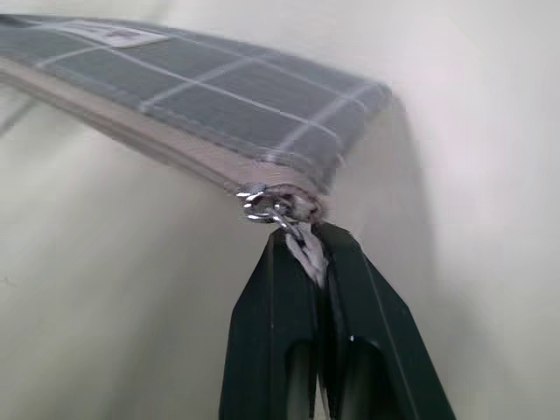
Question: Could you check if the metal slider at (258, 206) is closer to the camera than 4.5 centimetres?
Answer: No.

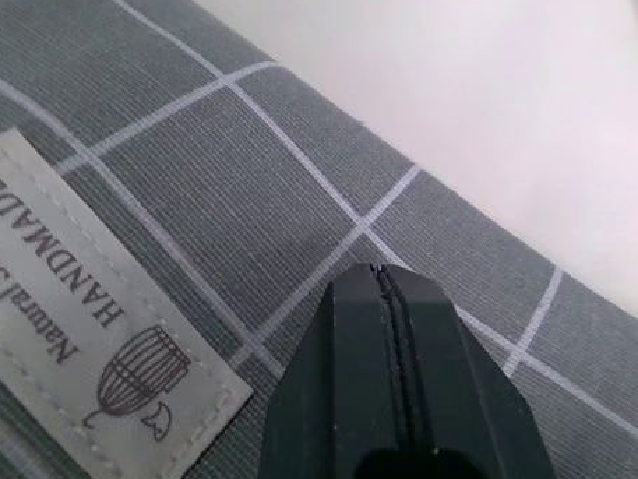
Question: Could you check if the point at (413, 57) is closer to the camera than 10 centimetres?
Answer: No.

